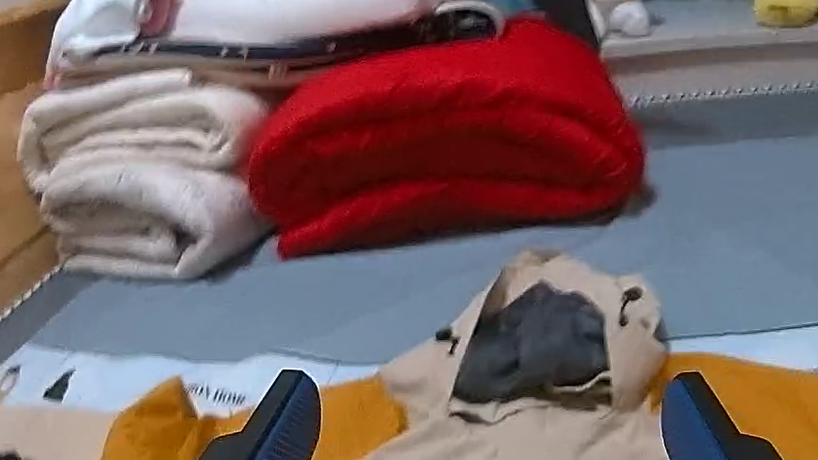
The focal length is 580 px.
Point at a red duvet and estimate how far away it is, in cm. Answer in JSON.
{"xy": [514, 129], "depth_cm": 71.9}
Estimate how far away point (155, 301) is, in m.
0.82
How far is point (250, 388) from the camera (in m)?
0.59
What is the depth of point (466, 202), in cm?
79.6
